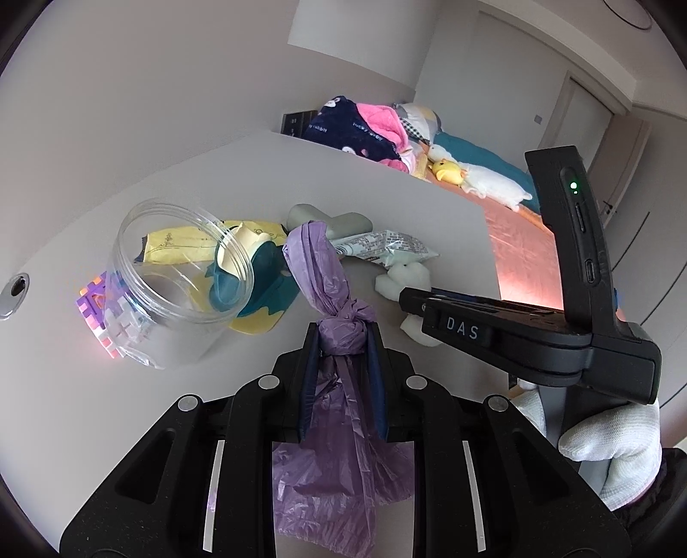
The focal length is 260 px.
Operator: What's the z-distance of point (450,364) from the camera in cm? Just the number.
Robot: 19.4
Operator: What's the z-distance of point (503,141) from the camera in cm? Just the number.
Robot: 233.5
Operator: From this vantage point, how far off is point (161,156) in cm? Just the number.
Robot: 29.8
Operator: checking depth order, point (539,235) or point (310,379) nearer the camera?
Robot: point (310,379)
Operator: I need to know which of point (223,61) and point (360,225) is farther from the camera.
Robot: point (223,61)
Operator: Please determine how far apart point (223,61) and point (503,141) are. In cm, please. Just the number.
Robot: 306.5
